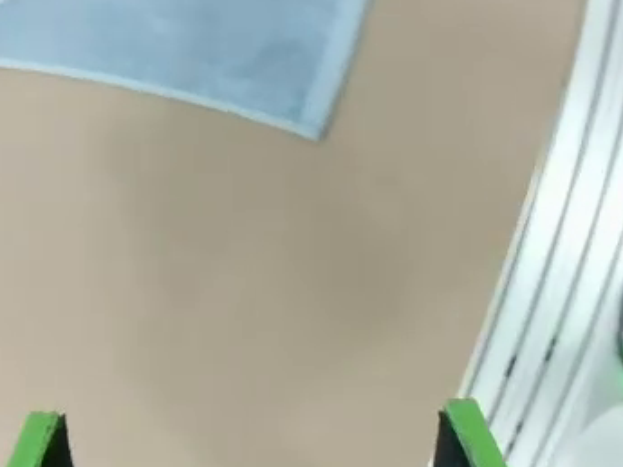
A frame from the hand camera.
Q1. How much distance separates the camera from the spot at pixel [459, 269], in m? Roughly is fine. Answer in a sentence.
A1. The distance from the camera to the spot at pixel [459, 269] is 0.45 meters.

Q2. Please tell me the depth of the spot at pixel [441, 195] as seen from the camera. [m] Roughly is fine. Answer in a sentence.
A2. Relative to the camera, the spot at pixel [441, 195] sits at a depth of 0.44 meters.

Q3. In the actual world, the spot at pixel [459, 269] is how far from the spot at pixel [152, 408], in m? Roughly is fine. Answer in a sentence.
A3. Taking depth into account, the spot at pixel [459, 269] and the spot at pixel [152, 408] are 0.27 meters apart.

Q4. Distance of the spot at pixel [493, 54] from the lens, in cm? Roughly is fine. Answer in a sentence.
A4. The estimated depth of the spot at pixel [493, 54] from the camera is 42 centimeters.

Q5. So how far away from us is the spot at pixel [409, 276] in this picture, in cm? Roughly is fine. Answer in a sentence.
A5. Relative to the camera, the spot at pixel [409, 276] sits at a depth of 46 centimeters.

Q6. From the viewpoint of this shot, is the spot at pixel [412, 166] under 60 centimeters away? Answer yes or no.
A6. yes

